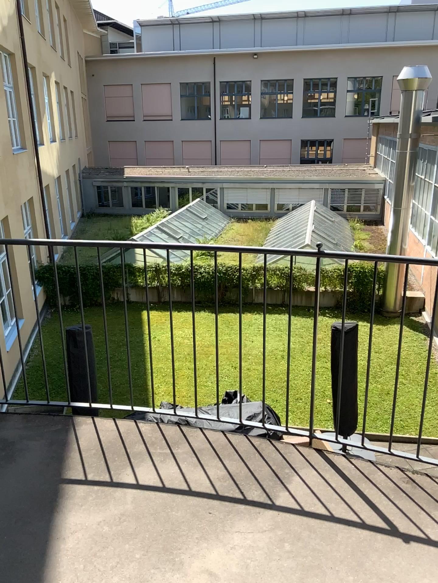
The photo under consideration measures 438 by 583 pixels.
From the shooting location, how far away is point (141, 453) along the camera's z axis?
2.43m

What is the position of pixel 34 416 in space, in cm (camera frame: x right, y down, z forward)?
(-104, 75, 275)

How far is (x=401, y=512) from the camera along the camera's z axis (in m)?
2.02

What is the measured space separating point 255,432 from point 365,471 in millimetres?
569

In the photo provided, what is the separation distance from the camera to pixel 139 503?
212 cm

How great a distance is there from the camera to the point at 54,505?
2.11 m

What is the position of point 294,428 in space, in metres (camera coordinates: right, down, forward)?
(0.40, 0.76, 2.56)

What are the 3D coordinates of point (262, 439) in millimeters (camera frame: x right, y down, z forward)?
(228, 796, 2502)

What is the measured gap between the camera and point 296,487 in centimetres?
218

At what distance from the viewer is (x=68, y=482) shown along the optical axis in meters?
2.23

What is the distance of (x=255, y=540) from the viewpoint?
1922 millimetres

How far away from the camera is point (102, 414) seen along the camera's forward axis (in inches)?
108

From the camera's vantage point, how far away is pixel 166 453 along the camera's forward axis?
2428 mm

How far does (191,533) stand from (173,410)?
0.87 meters
